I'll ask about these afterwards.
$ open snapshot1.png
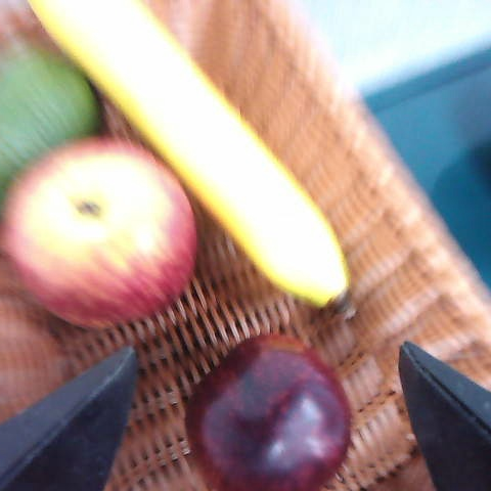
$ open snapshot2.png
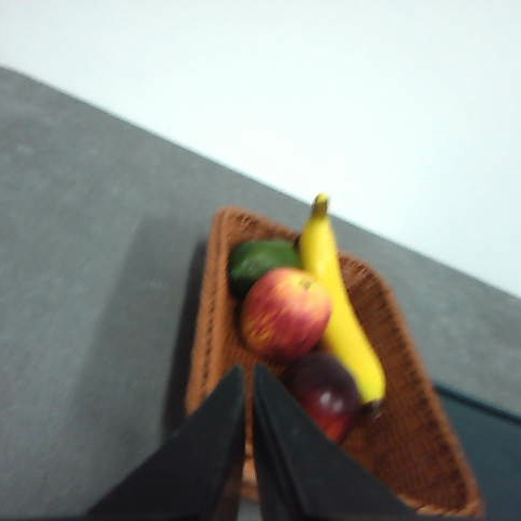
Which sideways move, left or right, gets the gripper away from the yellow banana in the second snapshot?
Left.
